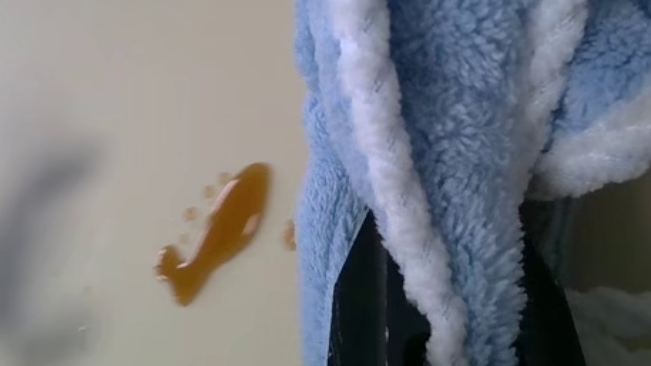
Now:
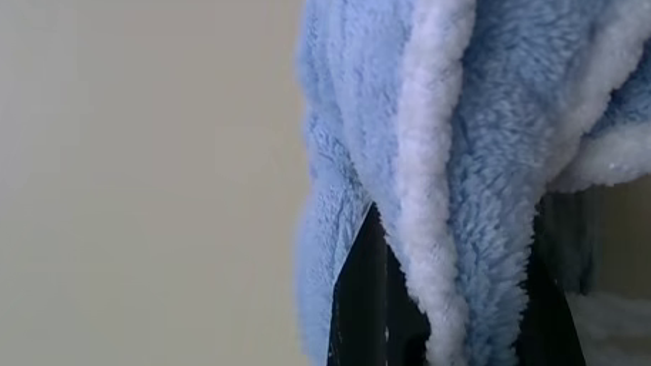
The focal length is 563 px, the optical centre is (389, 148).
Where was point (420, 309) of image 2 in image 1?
moved
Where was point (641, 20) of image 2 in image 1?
moved
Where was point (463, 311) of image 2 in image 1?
moved
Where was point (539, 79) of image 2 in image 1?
moved
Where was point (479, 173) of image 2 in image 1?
moved
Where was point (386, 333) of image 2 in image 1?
on the gripper
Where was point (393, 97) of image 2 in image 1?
moved
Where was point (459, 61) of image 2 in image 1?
moved
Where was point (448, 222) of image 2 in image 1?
moved
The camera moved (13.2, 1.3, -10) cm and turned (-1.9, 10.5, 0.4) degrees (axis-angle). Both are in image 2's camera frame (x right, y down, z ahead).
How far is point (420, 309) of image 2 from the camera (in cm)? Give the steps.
Same point in image 1: it moved, so can't triangulate
Estimated depth ≈ 7.7 cm
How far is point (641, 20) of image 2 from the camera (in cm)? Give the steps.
Same point in image 1: it moved, so can't triangulate
Estimated depth ≈ 7.9 cm
